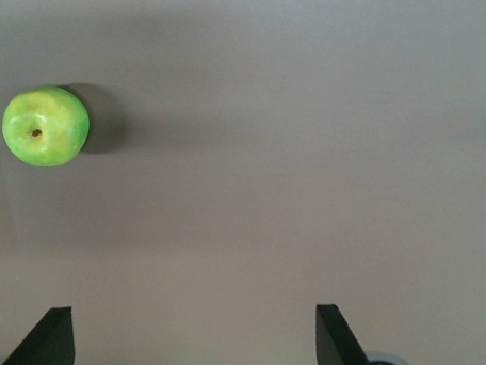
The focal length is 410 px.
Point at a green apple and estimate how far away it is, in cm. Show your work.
Pixel: (45, 123)
Endpoints: (45, 86), (45, 165)
Apparent size = 165 - 86 = 79 px
Real size ~ 7.8 cm
Distance from the camera = focal length * real size / apparent size = 410 * 7.8 / 79 = 40.5 cm
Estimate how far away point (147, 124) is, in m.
0.464
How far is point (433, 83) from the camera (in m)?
0.440
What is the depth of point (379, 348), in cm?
59.4
